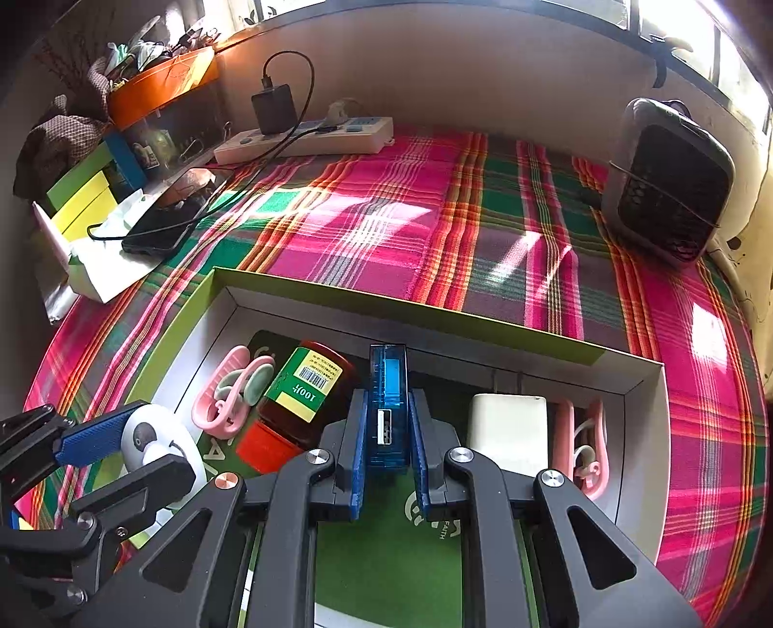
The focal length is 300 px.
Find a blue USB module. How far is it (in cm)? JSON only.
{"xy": [387, 400], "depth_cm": 10.9}
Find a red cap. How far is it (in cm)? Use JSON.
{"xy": [261, 448], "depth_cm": 9.5}
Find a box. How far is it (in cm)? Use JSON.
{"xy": [479, 354], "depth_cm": 12.7}
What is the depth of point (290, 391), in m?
0.10
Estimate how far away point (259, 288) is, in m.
0.15
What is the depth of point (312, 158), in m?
0.30
